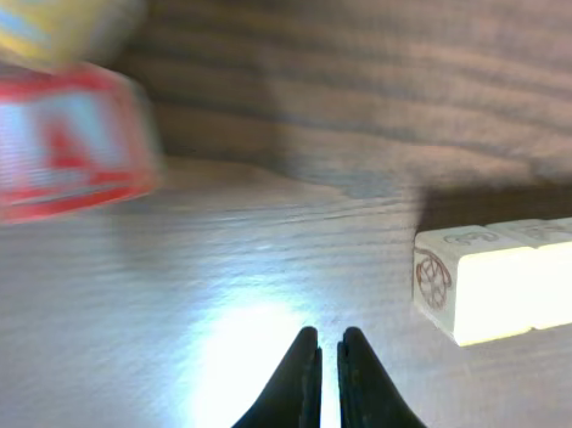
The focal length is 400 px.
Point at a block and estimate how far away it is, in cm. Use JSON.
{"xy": [474, 265], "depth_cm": 12.7}
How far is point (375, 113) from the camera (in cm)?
13.8
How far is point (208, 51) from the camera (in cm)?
11.9
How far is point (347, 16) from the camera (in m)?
0.13
